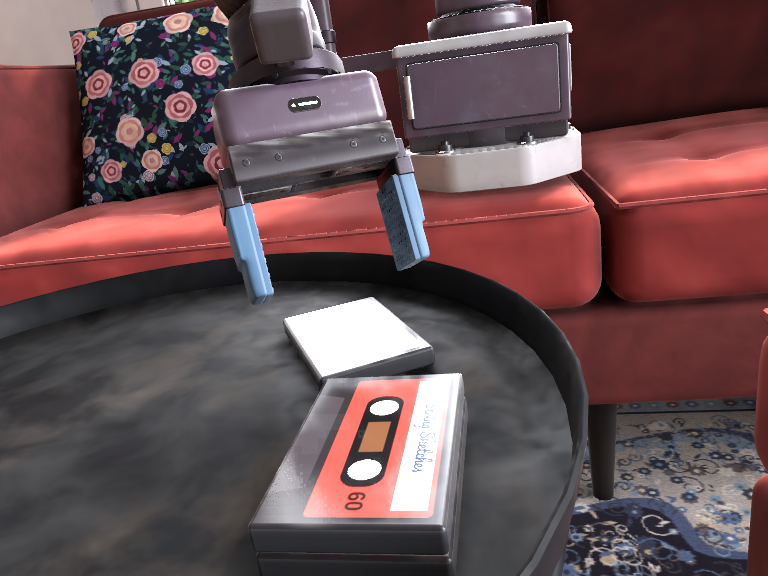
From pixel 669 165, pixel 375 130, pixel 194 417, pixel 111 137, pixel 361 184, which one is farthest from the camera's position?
pixel 111 137

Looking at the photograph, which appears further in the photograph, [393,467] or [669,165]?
[669,165]

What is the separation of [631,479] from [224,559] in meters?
0.801

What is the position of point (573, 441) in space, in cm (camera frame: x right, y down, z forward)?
(7.4, 6.0, 24.2)

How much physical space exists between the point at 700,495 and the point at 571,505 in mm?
767

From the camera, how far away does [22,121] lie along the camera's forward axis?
3.489ft

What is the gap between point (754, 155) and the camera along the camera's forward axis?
2.378 ft

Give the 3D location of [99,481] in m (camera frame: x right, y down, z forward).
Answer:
(-0.125, 0.085, 0.271)

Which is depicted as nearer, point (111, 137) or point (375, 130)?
point (375, 130)

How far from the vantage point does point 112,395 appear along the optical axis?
13.86 inches

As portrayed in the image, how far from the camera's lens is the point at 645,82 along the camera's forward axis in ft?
3.572

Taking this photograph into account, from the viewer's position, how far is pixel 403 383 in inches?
10.71

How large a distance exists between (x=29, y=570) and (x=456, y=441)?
161 millimetres

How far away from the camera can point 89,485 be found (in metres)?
0.269

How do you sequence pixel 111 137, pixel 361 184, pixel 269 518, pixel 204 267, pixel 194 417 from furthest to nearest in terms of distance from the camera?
pixel 111 137
pixel 361 184
pixel 204 267
pixel 194 417
pixel 269 518

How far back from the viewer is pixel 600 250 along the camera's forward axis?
0.696 metres

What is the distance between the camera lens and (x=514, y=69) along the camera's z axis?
0.721 metres

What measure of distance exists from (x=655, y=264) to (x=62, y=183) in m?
1.031

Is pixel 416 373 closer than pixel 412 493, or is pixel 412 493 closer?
pixel 412 493

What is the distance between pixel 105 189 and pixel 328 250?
1.948ft

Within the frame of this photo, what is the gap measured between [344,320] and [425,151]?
448mm

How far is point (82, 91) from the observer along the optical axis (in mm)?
1136

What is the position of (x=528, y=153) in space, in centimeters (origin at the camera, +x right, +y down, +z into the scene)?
(16.8, -15.6, 71.7)
